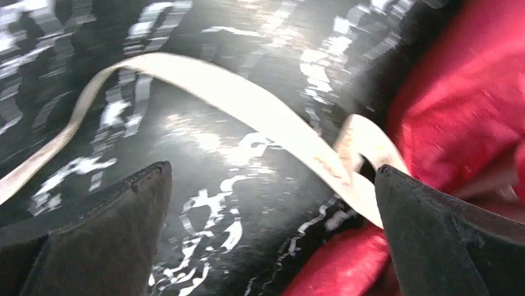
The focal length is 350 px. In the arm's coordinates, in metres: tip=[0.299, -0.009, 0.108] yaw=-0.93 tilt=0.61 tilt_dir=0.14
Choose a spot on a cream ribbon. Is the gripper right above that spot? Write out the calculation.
Cream ribbon: pixel (211, 83)
Where the gripper would land: (229, 112)
Offset right in the image ≈ -0.011 m
Offset up in the image ≈ 0.021 m
Image right, in the arm's axes = (cos(yaw), sin(yaw)) = (cos(-0.93), sin(-0.93)) = (0.598, -0.802)
Image up, in the arm's axes = (-sin(yaw), cos(yaw)) = (0.802, 0.598)
Move = offset right · image right + offset up · image up = -0.011 · (0.598, -0.802) + 0.021 · (0.802, 0.598) = (0.010, 0.021) m
Target = tip + move = (0.299, -0.009) + (0.010, 0.021) = (0.309, 0.012) m
Length of the move = √(0.010² + 0.021²) = 0.023 m
Lined up (within 0.02 m)? 0.023 ≥ 0.02, so no
